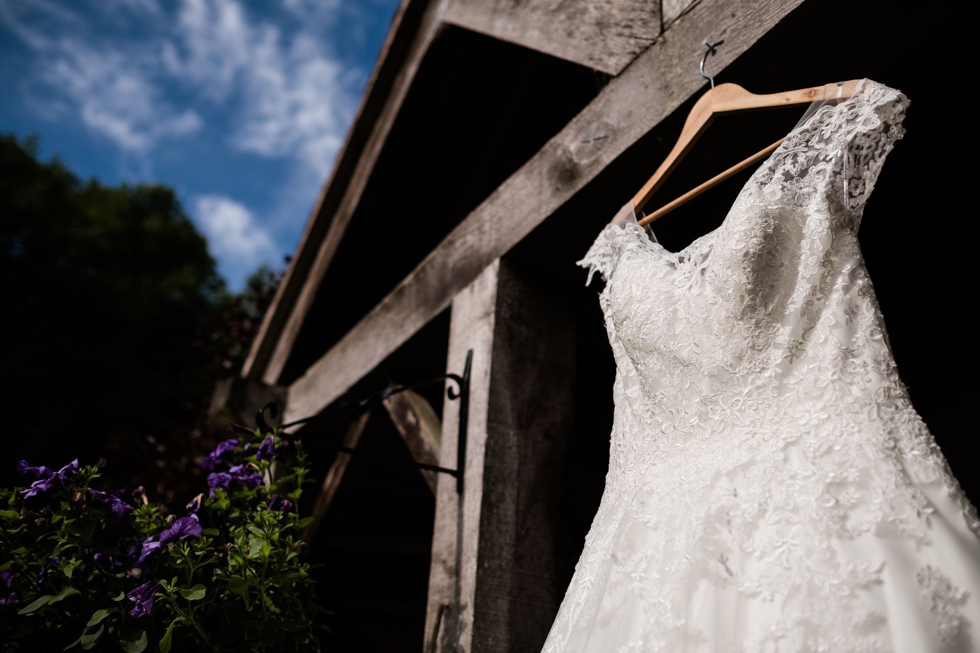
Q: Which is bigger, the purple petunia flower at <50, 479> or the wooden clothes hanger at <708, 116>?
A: The wooden clothes hanger
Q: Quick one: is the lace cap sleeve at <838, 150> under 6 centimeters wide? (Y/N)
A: N
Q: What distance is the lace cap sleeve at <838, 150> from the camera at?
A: 75.5 centimeters
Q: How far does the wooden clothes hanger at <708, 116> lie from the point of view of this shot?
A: 87.3 centimeters
